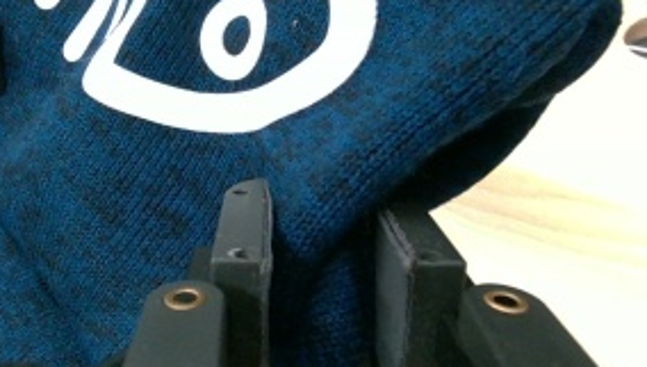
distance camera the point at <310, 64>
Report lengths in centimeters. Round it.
10 centimeters.

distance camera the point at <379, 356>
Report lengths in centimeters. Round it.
9 centimeters.

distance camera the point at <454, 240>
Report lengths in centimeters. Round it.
30 centimeters.

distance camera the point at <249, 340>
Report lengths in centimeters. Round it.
7 centimeters.

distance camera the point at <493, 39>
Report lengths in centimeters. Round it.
8 centimeters.

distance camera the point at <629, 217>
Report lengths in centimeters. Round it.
28 centimeters.

